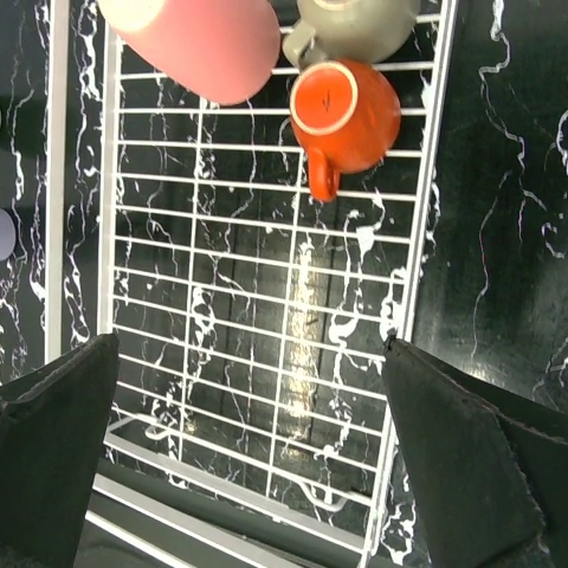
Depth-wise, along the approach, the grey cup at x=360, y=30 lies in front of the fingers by 18.8cm.
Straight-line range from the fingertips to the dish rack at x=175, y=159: 30.8cm.
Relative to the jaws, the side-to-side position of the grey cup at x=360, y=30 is 6.1cm right.
